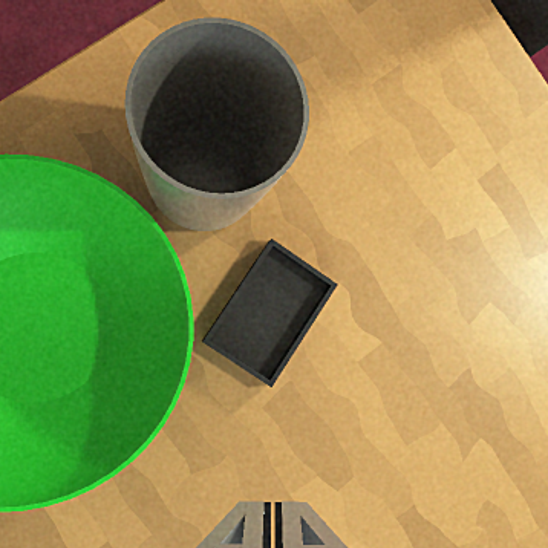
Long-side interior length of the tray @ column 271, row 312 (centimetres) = 6.4cm
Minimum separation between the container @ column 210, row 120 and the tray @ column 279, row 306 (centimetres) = 2.0cm
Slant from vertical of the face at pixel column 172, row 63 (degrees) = 1°
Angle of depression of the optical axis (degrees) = 80°
